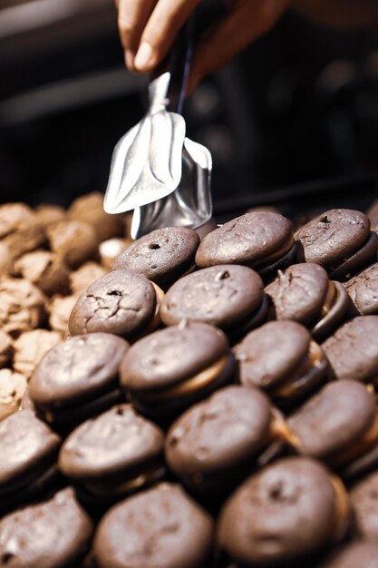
### I'd like to know the width of the metal tongs @ (162, 156). (in mm)
62

### I'd like to know the width of the chocolate cookie @ (222, 438). (in mm)
49

### I'd like to know the width of the chocolate sandwich cookie @ (284, 515). (in mm)
55

### If you measured from the camera, would the metal tongs @ (162, 156) or the chocolate cookie @ (222, 438) be closer?
chocolate cookie

### I need the length of the glossy cookie top @ (172, 356). (in mm)
49

### I want the one farther from the camera, the tan colored biscuit @ (43, 271) or the chocolate sandwich cookie @ (284, 515).
tan colored biscuit

